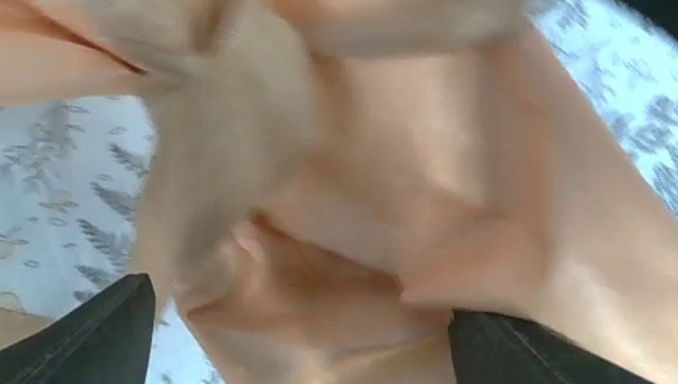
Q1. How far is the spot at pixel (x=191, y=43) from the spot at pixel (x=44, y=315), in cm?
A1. About 21.4 centimeters, straight-line.

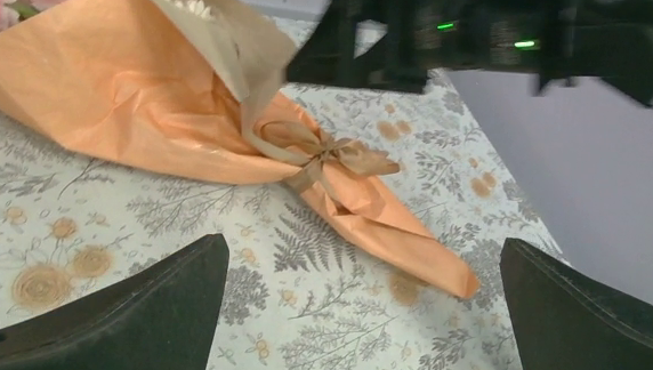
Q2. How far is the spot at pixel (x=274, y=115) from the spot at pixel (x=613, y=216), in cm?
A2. About 61.1 centimeters, straight-line.

